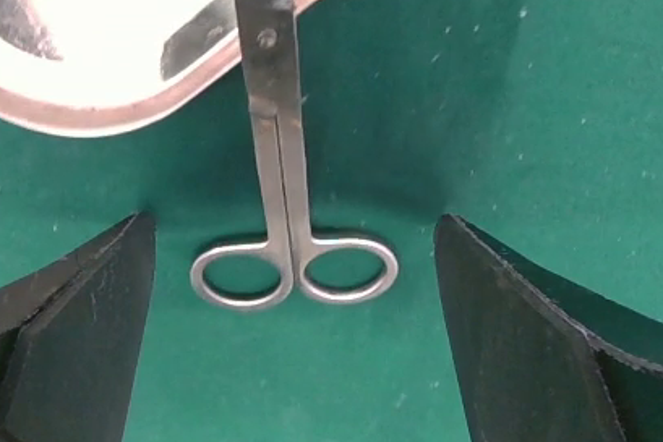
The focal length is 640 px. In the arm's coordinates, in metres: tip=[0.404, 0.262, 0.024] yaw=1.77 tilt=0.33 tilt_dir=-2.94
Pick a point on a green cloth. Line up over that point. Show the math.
Green cloth: at (566, 67)
Where the gripper would land: (294, 214)
Gap right in the picture ~ 0.058 m
Gap up in the picture ~ 0.038 m
Picture right, in the arm's axes = (cos(yaw), sin(yaw)) = (cos(1.77), sin(1.77)) = (-0.198, 0.980)
Picture up, in the arm's axes = (-sin(yaw), cos(yaw)) = (-0.980, -0.198)
Move = gap right * picture right + gap up * picture up = 0.058 * (-0.198, 0.980) + 0.038 * (-0.980, -0.198) = (-0.049, 0.049) m
Goal = tip + move = (0.404, 0.262) + (-0.049, 0.049) = (0.355, 0.311) m
Length of the move = sqrt((-0.049)**2 + 0.049**2) = 0.069 m
Already lined up (within 0.02 m)? 0.069 >= 0.02, so no
